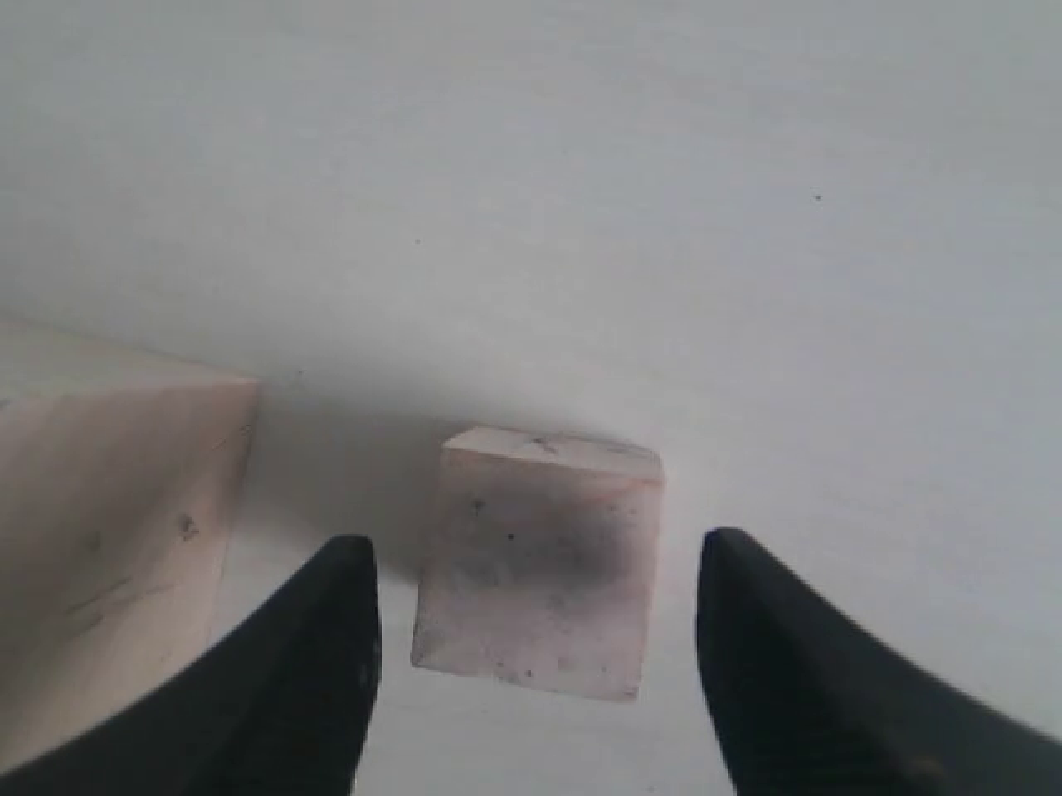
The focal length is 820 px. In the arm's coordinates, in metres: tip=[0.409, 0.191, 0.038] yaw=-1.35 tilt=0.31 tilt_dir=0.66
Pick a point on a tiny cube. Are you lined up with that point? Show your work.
Tiny cube: pixel (535, 572)
Going straight down, the gripper lands at: (552, 552)
Offset right in the picture ~ -0.003 m
Offset up in the picture ~ -0.003 m
Picture right, in the arm's axes = (cos(yaw), sin(yaw)) = (cos(-1.35), sin(-1.35)) = (0.219, -0.976)
Picture up, in the arm's axes = (-sin(yaw), cos(yaw)) = (0.976, 0.219)
Move = offset right * picture right + offset up * picture up = -0.003 * (0.219, -0.976) + (-0.003) * (0.976, 0.219) = (-0.004, 0.002) m
Goal = tip + move = (0.409, 0.191) + (-0.004, 0.002) = (0.405, 0.193) m
Distance to move = sqrt((-0.004)**2 + 0.002**2) = 0.004 m
Lined up (within 0.02 m)? 0.004 < 0.02, so yes
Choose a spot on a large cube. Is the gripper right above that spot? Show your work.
Large cube: pixel (100, 531)
Going straight down, the gripper lands at: (552, 552)
Offset right in the picture ~ -0.081 m
Offset up in the picture ~ 0.002 m
Picture right, in the arm's axes = (cos(yaw), sin(yaw)) = (cos(-1.35), sin(-1.35)) = (0.219, -0.976)
Picture up, in the arm's axes = (-sin(yaw), cos(yaw)) = (0.976, 0.219)
Move = offset right * picture right + offset up * picture up = -0.081 * (0.219, -0.976) + 0.002 * (0.976, 0.219) = (-0.016, 0.079) m
Goal = tip + move = (0.409, 0.191) + (-0.016, 0.079) = (0.393, 0.270) m
Distance to move = sqrt((-0.016)**2 + 0.079**2) = 0.081 m
Lined up (within 0.02 m)? 0.081 >= 0.02, so no
